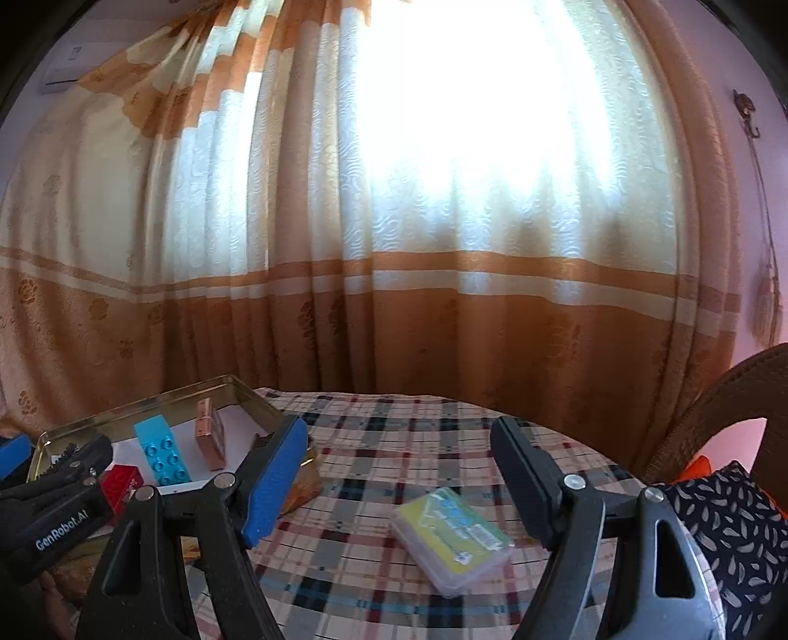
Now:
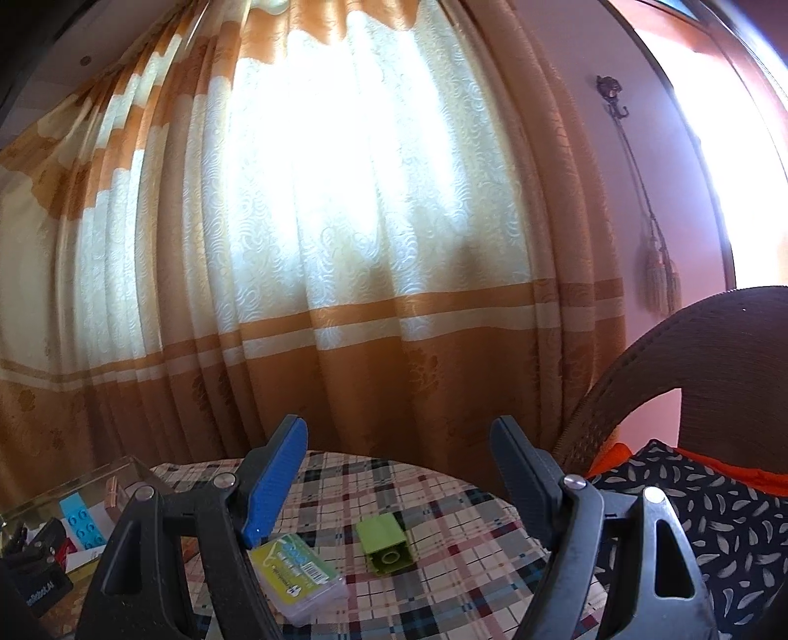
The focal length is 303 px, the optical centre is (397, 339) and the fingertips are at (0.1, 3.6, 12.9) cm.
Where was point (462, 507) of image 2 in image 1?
[608, 481]
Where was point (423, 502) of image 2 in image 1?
[572, 470]
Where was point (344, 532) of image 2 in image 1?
[493, 492]
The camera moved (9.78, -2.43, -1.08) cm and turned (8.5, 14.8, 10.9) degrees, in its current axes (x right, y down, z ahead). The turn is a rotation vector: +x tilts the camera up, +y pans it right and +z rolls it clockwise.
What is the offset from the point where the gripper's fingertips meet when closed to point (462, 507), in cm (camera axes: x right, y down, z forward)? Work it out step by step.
In image 1: (608, 481)
Lens distortion: too large to triangulate
Depth by eye ≈ 23.4 cm
Right of the camera ≈ 5.8 cm
Down from the camera ≈ 14.8 cm
From the fingertips = (right, down, depth) - fingertips = (5.8, 14.8, 23.4) - (0.1, 3.6, 12.9) = (5.7, 11.2, 10.5) cm
Would closing now pinch that exact spot? no
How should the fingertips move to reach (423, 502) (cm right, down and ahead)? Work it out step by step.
In image 1: (572, 470)
Lens distortion: too large to triangulate
Depth by eye ≈ 25.2 cm
Right of the camera ≈ 2.4 cm
Down from the camera ≈ 15.1 cm
From the fingertips = (right, down, depth) - fingertips = (2.4, 15.1, 25.2) - (0.1, 3.6, 12.9) = (2.3, 11.5, 12.3) cm
Would closing now pinch that exact spot? no
